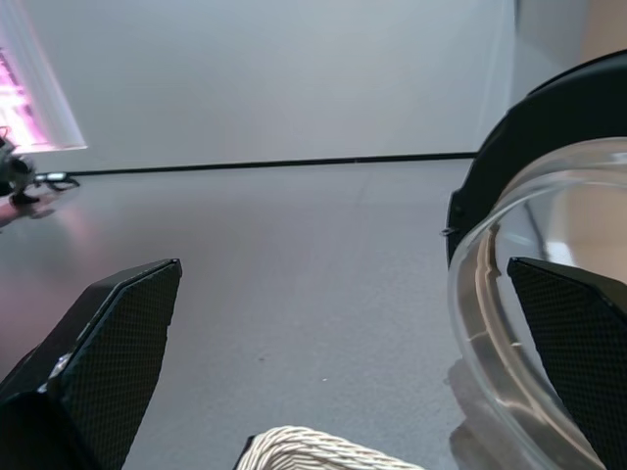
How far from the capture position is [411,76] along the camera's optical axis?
155.7cm

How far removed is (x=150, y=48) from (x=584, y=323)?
6.927 feet

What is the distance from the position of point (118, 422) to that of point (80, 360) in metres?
0.017

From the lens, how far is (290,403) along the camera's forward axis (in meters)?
0.786

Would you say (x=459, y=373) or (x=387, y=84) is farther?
(x=387, y=84)

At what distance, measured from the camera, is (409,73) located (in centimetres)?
155.2

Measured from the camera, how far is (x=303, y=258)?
4.034ft

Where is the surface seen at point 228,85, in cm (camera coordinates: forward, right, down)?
(181.1, -39.2, -70.2)

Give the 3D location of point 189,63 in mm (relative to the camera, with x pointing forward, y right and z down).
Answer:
(1796, -575, -805)

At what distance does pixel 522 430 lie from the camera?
0.357 metres

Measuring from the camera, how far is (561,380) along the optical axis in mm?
85

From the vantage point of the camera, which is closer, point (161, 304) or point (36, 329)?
point (161, 304)

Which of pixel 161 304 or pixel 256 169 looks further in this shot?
pixel 256 169

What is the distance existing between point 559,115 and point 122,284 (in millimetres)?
334

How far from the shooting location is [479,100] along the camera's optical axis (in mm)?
1528

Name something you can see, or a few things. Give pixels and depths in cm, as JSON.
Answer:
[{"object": "grey floor", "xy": [294, 273], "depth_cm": 116.9}]

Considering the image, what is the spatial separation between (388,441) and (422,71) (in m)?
1.365

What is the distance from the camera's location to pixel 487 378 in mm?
381
